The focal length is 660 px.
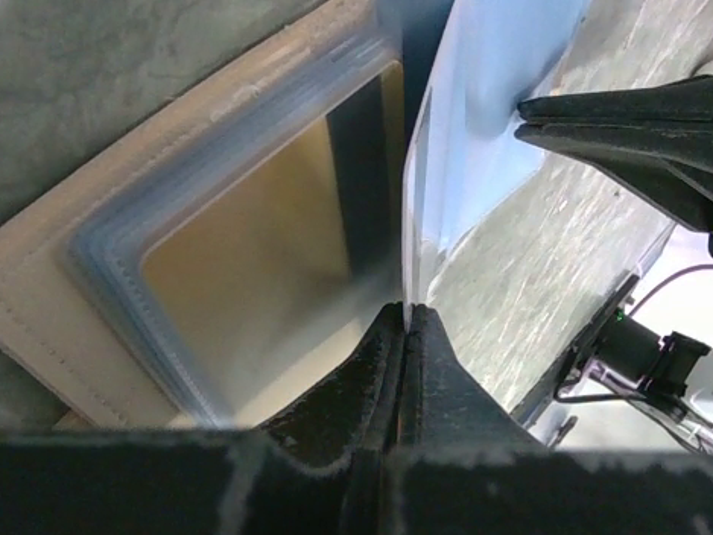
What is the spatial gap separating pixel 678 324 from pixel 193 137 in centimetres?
101.8

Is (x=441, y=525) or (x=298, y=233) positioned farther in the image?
(x=298, y=233)

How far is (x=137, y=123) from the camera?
93 millimetres

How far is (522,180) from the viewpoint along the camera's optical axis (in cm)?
20.7

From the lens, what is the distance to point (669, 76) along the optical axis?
350 millimetres

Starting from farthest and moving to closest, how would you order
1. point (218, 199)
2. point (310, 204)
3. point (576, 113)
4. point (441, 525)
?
point (576, 113), point (310, 204), point (218, 199), point (441, 525)

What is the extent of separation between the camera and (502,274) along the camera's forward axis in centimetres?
28.8

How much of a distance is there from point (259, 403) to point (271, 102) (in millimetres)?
67

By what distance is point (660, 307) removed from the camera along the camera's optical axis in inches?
38.05

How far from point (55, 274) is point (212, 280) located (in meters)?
0.02

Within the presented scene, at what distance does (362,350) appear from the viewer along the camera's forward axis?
11.3 centimetres

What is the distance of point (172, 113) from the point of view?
94mm

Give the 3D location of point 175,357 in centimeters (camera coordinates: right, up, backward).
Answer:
(-2.9, -1.5, -11.4)

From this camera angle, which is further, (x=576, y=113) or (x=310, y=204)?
(x=576, y=113)

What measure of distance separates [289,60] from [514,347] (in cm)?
33.0

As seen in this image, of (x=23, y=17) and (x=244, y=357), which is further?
(x=244, y=357)

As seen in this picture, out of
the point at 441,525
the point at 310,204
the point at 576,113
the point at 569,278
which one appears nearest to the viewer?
the point at 441,525

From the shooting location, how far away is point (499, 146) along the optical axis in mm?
179

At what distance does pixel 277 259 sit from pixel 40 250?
0.137ft

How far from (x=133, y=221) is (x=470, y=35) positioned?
0.269ft

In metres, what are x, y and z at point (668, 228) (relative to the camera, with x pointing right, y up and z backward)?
(0.429, 0.053, -0.857)

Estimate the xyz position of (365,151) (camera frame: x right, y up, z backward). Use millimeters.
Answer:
(2, 22, -125)

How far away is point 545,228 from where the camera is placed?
304 mm
